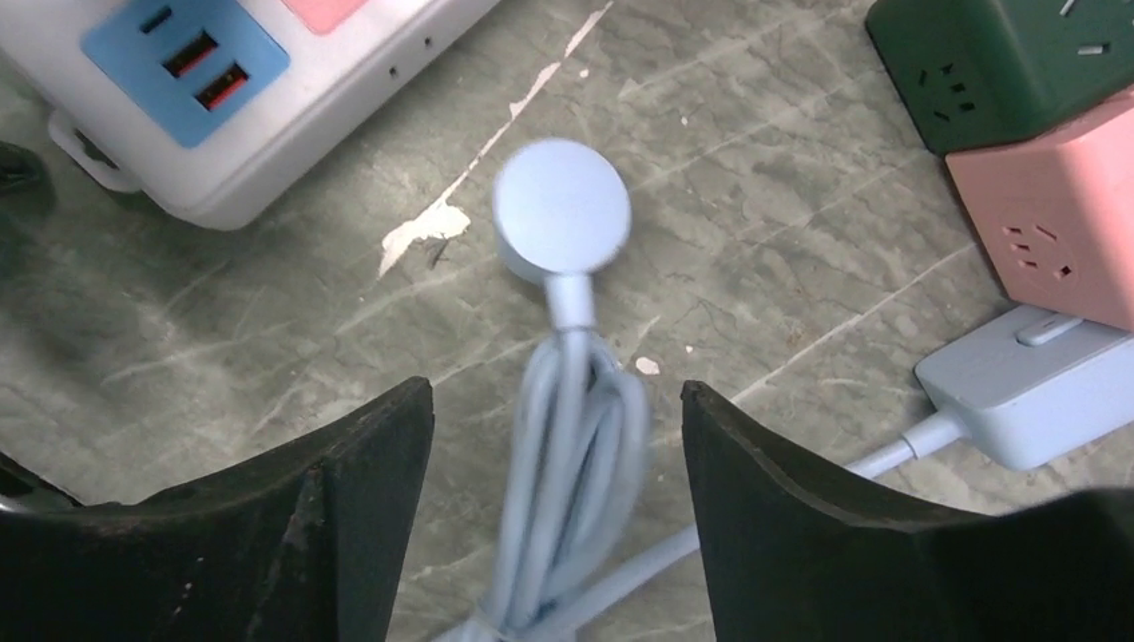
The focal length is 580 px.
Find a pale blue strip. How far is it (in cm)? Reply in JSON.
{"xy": [1030, 389], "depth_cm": 17.0}
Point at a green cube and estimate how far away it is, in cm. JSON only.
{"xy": [1016, 60], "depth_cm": 15.4}
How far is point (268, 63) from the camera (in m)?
0.141
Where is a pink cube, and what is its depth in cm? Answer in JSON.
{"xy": [1057, 214], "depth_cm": 16.5}
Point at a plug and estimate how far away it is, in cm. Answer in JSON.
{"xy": [562, 207], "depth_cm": 15.0}
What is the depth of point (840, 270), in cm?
20.4
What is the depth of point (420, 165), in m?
0.178
